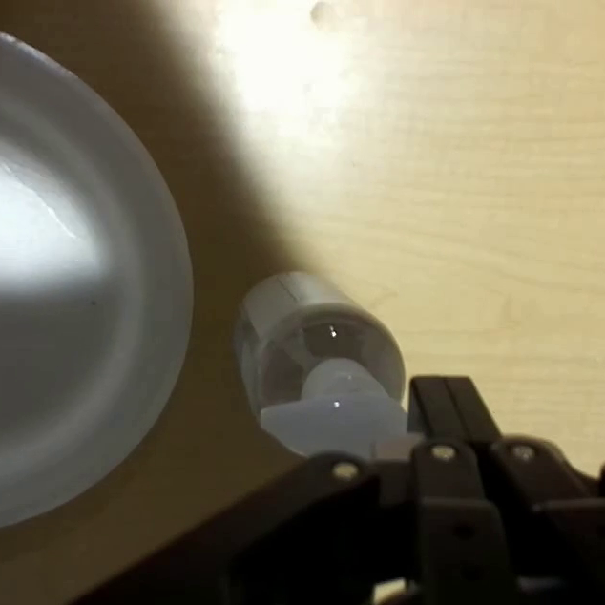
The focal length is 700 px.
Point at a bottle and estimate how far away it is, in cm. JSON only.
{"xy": [322, 364], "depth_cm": 23.2}
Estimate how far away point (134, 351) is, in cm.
32.5
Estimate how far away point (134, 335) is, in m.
0.323
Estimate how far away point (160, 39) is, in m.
0.300
